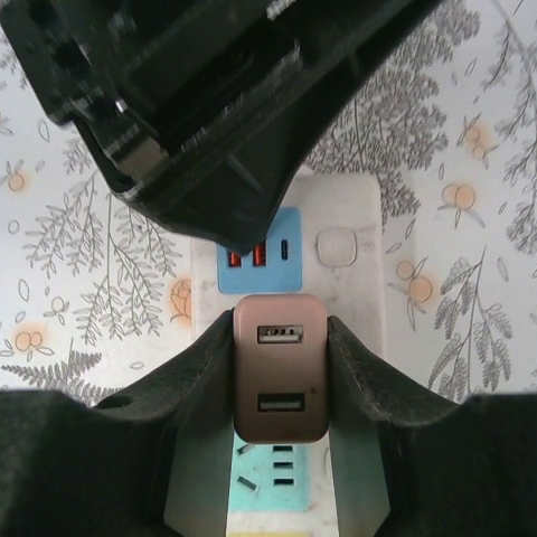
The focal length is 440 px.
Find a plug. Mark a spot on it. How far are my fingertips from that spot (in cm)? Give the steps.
Where the fingertips would meet: pixel (282, 323), depth: about 14.9 cm
Plug: pixel (280, 369), depth: about 12.0 cm
Forward = object depth - fingertip depth = 12.0 - 14.9 = -2.9 cm
Right of the fingertips: about 0.0 cm
Down from the fingertips: about 0.9 cm
Distance = sqrt(forward^2 + right^2 + down^2) = sqrt((-2.9)^2 + 0.0^2 + 0.9^2) = 3.0 cm
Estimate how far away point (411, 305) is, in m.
0.201
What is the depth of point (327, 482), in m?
0.168
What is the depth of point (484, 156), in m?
0.205
